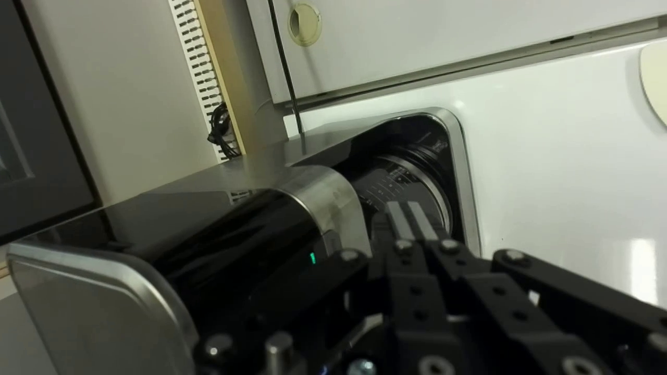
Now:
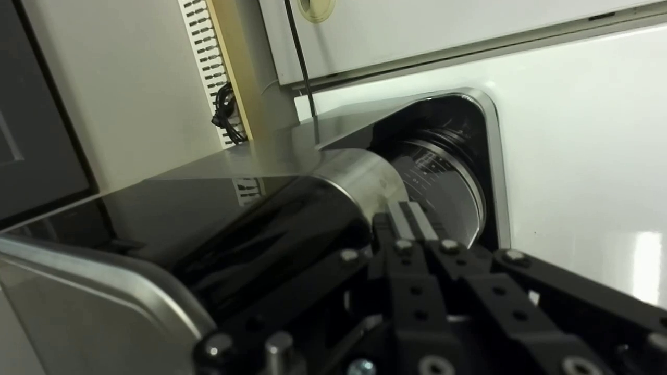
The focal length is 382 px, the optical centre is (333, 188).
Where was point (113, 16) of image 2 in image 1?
[117, 44]
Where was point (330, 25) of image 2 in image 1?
[318, 48]
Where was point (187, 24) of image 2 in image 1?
[185, 49]
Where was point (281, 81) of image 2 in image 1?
[274, 100]
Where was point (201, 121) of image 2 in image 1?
[199, 138]
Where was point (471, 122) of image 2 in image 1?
[442, 139]
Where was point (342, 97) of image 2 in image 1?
[327, 116]
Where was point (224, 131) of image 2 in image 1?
[219, 148]
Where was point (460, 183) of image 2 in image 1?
[427, 194]
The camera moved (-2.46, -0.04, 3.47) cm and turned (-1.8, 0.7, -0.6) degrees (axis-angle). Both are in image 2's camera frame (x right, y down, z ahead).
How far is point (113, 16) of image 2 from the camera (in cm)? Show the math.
Match in image 1: (117, 44)
Lens distortion: small
Without the rotation = (117, 44) rotated by (1.8, -0.7, 0.6) degrees = (110, 27)
Disparity in y = 27 - 16 = 11 px
Pixels from centre = 27 - 188 = -161 px
Depth = (focal length * move down - pixels from centre * move ahead) / disparity = (382 * (-0.04) - (-161) * 3.47) / 11 = (-15.28 - (-558.67)) / 11 = 543.39 / 11 = 49.4 cm
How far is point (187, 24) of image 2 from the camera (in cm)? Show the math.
Match in image 1: (185, 49)
Lens distortion: small
Without the rotation = (185, 49) rotated by (1.8, -0.7, 0.6) degrees = (179, 33)
Disparity in y = 33 - 24 = 9 px, too small to triangulate
Estimated depth ≈ 56.3 cm
